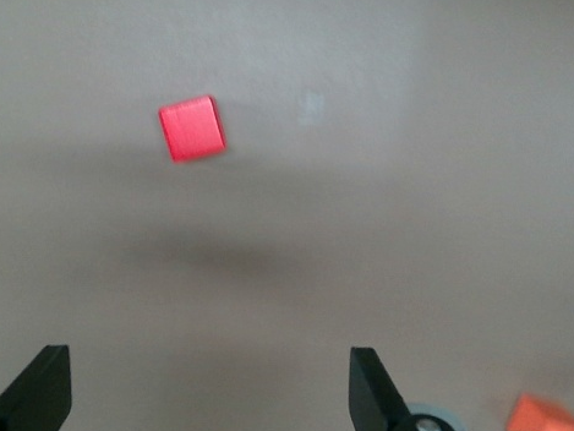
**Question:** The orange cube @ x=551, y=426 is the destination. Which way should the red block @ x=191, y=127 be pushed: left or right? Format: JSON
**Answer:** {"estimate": "right"}

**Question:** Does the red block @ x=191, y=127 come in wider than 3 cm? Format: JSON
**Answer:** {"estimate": true}

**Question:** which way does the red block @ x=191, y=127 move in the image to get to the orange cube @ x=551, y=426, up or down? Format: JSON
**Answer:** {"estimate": "down"}

